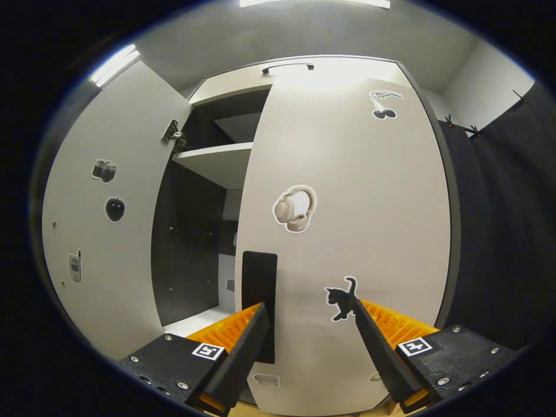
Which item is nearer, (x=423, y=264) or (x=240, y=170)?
(x=423, y=264)

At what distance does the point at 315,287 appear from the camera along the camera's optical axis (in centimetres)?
18.6

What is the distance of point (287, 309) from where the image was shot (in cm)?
18.7

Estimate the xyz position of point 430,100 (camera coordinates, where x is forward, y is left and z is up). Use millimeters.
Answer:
(1038, -1371, 1214)

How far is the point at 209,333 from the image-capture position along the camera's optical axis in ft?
0.294

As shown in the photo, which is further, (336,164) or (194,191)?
(194,191)

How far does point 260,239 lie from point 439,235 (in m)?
0.217

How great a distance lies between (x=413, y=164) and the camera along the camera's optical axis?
0.616 feet

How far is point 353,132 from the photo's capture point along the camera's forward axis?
0.219 m

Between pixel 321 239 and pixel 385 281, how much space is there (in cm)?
9.2

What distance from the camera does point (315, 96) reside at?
25.1 centimetres

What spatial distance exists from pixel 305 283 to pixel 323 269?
2.7 cm

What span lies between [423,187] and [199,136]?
51.0 cm

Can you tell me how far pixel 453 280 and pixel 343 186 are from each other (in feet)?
0.660

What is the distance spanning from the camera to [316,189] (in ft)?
0.694

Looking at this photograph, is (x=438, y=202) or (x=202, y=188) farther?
(x=202, y=188)

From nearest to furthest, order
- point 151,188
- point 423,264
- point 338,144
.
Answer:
1. point 423,264
2. point 338,144
3. point 151,188

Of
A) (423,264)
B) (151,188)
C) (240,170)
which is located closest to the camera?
(423,264)

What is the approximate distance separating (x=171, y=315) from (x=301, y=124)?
0.555 metres

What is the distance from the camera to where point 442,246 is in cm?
15.5

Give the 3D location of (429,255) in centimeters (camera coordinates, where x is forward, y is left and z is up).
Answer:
(15.8, -17.1, -6.2)

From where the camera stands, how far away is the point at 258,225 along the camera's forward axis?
8.51 inches

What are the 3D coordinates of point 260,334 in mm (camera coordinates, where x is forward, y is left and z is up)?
(115, 19, -109)
